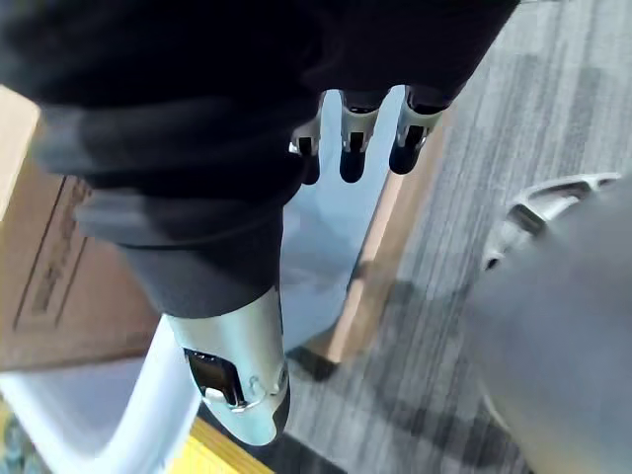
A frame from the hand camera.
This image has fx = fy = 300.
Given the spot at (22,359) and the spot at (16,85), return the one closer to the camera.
The spot at (16,85).

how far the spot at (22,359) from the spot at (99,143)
23.4 cm.

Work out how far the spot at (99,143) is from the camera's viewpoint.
5.1 cm.

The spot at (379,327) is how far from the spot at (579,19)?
65.4 cm.

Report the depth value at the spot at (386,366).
55.3 cm.

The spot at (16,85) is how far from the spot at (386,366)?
59.4 cm.

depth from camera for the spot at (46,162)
6.0 cm.

